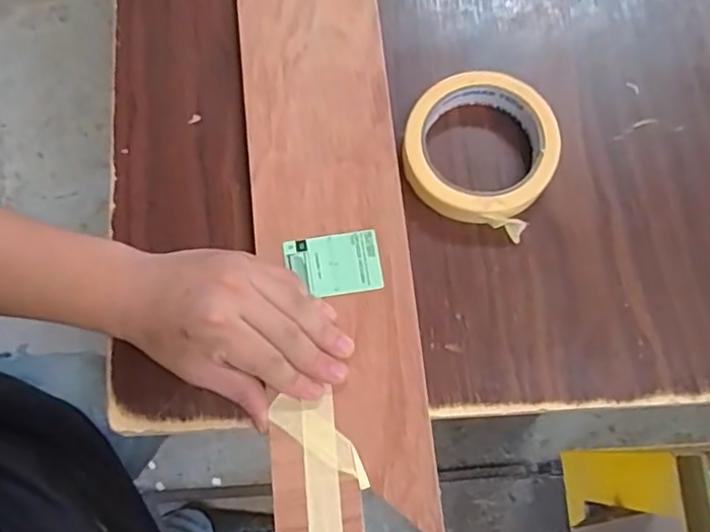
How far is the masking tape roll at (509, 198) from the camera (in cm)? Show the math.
Edge pixels: (409, 116), (552, 178)
True size ~ 10.4 cm
Size in the image = sqrt((552 - 409)**2 + (178 - 116)**2) = 156 px
Focal length ~ 620 px
Depth = focal length * true size / size in the image = 620 * 10.4 / 156 = 41.3 cm
